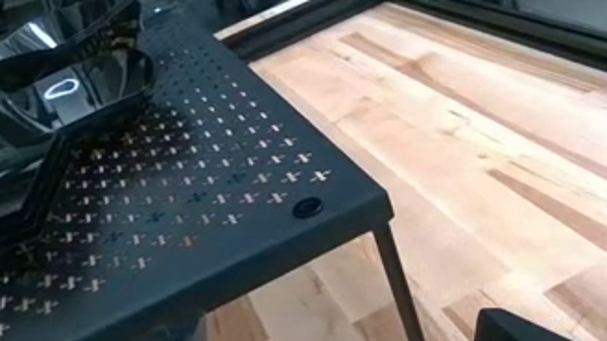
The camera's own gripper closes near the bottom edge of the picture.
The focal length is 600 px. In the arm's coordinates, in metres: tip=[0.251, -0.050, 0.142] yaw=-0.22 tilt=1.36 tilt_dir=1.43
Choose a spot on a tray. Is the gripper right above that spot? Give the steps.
Tray: at (59, 247)
Where the gripper would land: below the image
Error right in the image ~ -0.103 m
Error up in the image ~ 0.089 m
Image right, in the arm's axes = (cos(yaw), sin(yaw)) = (cos(-0.22), sin(-0.22)) = (0.976, -0.218)
Image up, in the arm's axes = (-sin(yaw), cos(yaw)) = (0.218, 0.976)
Move = error right * image right + error up * image up = -0.103 * (0.976, -0.218) + 0.089 * (0.218, 0.976) = (-0.081, 0.109) m
Target = tip + move = (0.251, -0.050) + (-0.081, 0.109) = (0.170, 0.059) m
Distance to move = sqrt((-0.081)**2 + 0.109**2) = 0.136 m
Lined up (within 0.02 m)? 0.136 >= 0.02, so no
